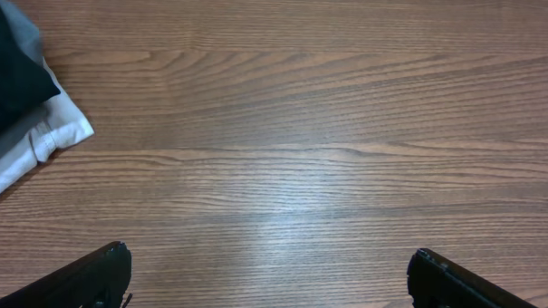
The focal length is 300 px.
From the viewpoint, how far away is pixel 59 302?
64 mm

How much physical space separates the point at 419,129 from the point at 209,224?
0.26 metres

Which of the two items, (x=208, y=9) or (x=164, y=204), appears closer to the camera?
(x=164, y=204)

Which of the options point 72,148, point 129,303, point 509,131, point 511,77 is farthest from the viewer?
point 511,77

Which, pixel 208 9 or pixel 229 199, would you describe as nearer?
pixel 229 199

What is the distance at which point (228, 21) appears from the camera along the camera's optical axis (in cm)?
36.7

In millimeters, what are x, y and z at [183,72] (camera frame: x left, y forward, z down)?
(104, 338, -93)

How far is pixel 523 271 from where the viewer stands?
0.30 m

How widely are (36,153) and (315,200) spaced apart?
0.884ft

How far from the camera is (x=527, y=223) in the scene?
12.66 inches

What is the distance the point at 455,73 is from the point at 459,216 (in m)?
0.18

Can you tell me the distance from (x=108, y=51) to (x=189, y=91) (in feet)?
0.36

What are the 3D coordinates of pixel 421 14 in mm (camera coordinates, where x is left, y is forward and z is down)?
(-203, 402, -192)

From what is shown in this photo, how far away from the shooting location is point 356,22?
15.20 inches

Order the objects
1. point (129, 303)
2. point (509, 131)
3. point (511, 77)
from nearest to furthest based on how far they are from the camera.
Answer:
point (129, 303)
point (509, 131)
point (511, 77)

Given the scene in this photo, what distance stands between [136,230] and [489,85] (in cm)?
44.9

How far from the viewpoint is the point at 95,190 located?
28.8cm

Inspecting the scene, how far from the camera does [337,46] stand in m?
0.37

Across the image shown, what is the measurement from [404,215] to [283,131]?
0.515ft

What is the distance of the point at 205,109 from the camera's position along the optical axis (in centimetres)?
32.7

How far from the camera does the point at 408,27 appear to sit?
39.1 centimetres

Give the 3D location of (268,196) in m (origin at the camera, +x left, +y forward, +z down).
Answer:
(0.006, 0.303, 0.043)

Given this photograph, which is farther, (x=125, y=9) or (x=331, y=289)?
(x=125, y=9)
